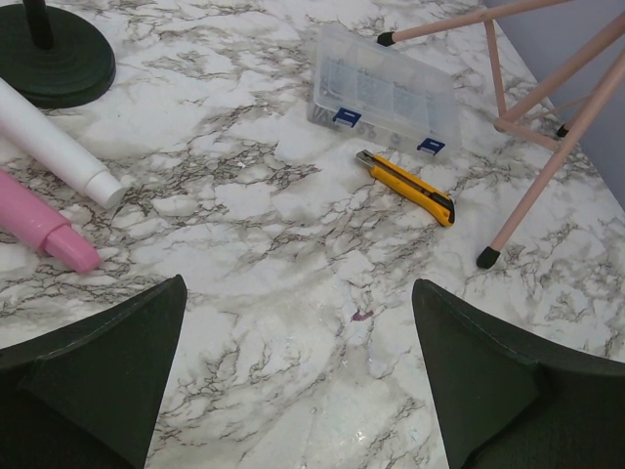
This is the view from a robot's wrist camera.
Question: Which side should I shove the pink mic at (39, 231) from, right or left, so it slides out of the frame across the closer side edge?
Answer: Right

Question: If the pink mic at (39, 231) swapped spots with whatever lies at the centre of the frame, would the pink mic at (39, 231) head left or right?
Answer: Right

